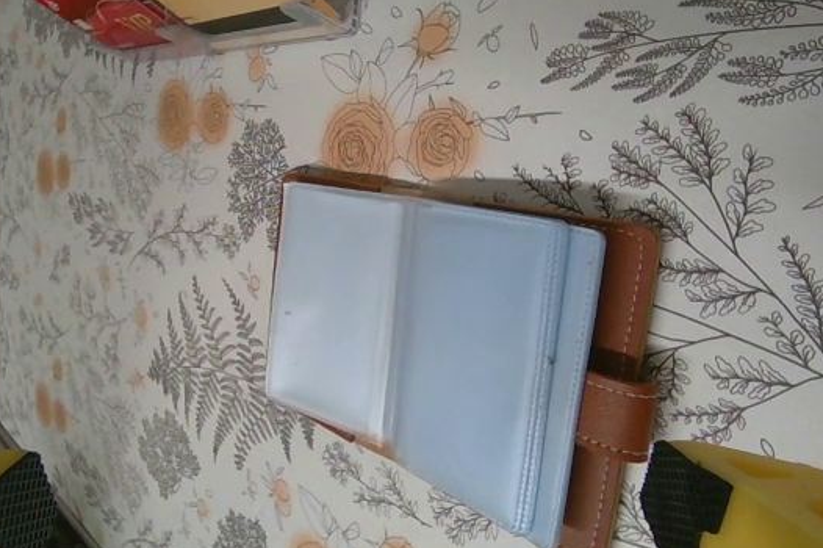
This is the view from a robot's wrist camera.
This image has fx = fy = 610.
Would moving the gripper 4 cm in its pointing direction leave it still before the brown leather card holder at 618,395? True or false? True
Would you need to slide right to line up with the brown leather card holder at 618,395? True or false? True
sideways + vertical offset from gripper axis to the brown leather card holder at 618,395 7.3 cm right, then 3.3 cm down
